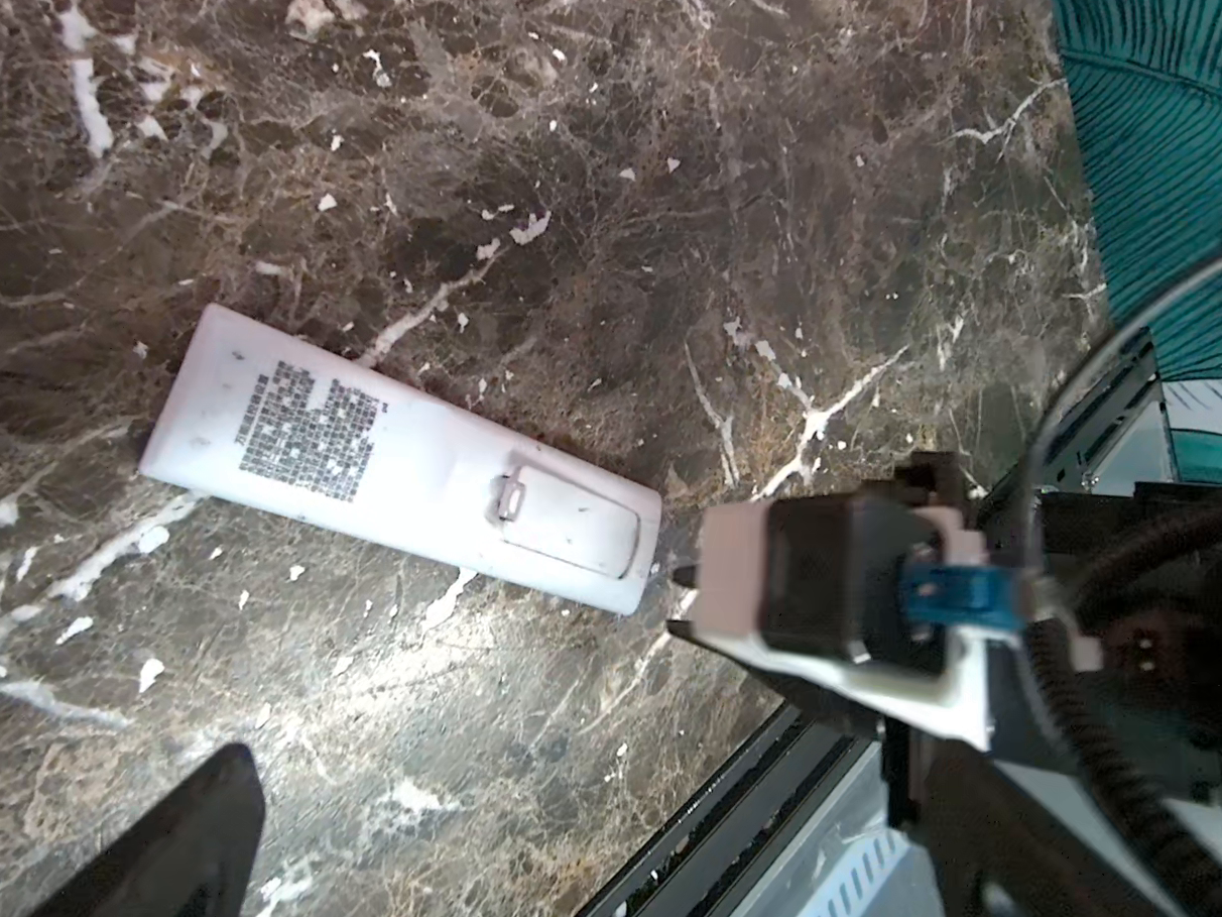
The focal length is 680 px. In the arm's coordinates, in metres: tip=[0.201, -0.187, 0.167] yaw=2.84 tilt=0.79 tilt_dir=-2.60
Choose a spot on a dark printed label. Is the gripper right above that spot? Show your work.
Dark printed label: pixel (311, 429)
Where the gripper would land: (311, 596)
Error right in the picture ≈ -0.007 m
Error up in the picture ≈ 0.050 m
Picture right, in the arm's axes = (cos(yaw), sin(yaw)) = (cos(2.84), sin(2.84)) = (-0.955, 0.297)
Picture up, in the arm's axes = (-sin(yaw), cos(yaw)) = (-0.297, -0.955)
Move = error right × picture right + error up × picture up = -0.007 × (-0.955, 0.297) + 0.050 × (-0.297, -0.955) = (-0.008, -0.050) m
Target = tip + move = (0.201, -0.187) + (-0.008, -0.050) = (0.193, -0.237) m
Distance to move = √((-0.008)² + (-0.050)²) = 0.051 m
Lined up (within 0.02 m)? 0.051 ≥ 0.02, so no
